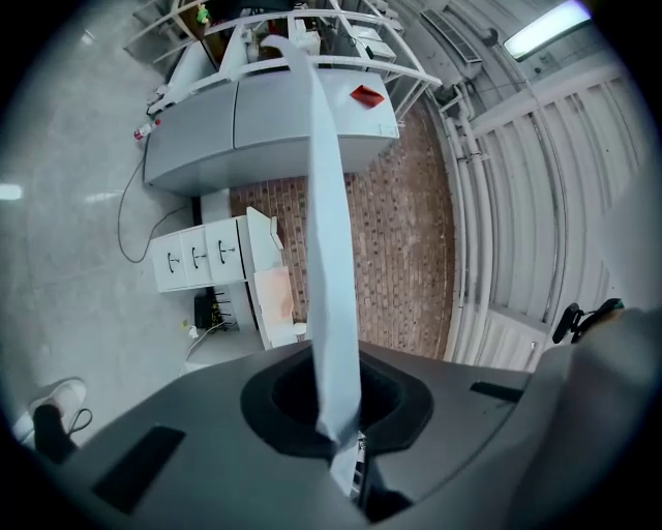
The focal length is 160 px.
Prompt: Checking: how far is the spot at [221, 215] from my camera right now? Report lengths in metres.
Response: 1.249

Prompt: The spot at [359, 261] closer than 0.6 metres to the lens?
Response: Nope.

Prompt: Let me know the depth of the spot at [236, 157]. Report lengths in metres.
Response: 0.752

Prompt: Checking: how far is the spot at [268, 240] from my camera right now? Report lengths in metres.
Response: 1.014

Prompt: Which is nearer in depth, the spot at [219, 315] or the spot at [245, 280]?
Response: spot at [245, 280]

